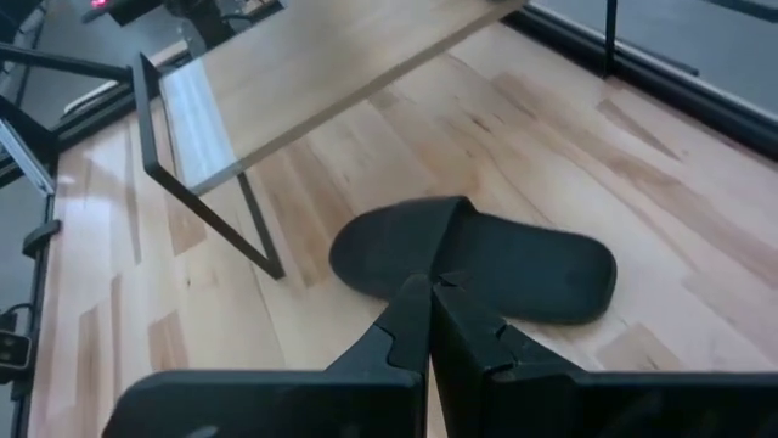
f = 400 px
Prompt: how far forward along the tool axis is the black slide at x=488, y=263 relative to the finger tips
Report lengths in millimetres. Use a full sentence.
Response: The gripper's remaining advance to be level with the black slide at x=488, y=263 is 195 mm.

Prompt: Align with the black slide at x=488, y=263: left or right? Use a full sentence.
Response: With the gripper as reference, the black slide at x=488, y=263 sits to the right.

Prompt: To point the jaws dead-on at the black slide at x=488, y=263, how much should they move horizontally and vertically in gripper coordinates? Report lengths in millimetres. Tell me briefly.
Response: Go 69 mm right and 88 mm down.

